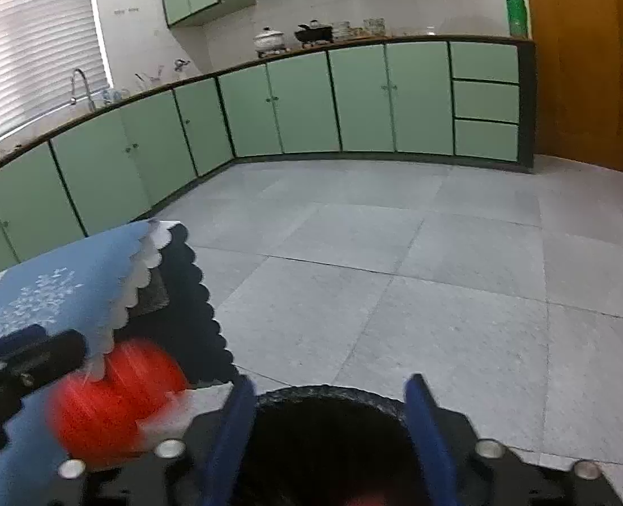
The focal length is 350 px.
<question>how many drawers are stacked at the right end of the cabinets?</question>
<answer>there are three drawers stacked there.</answer>
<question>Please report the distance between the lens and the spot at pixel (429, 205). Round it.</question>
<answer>145 centimetres</answer>
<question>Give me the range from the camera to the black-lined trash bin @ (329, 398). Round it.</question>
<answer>38 centimetres</answer>
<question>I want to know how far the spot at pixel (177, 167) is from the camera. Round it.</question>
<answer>217 centimetres</answer>
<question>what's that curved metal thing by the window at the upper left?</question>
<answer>it's a kitchen faucet.</answer>
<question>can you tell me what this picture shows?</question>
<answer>it's a kitchen with a curved row of green cabinets and a grey tiled floor, seen from a gripper above a dark round opening, with a blurry red object and a blue cloth-covered surface at the left.</answer>
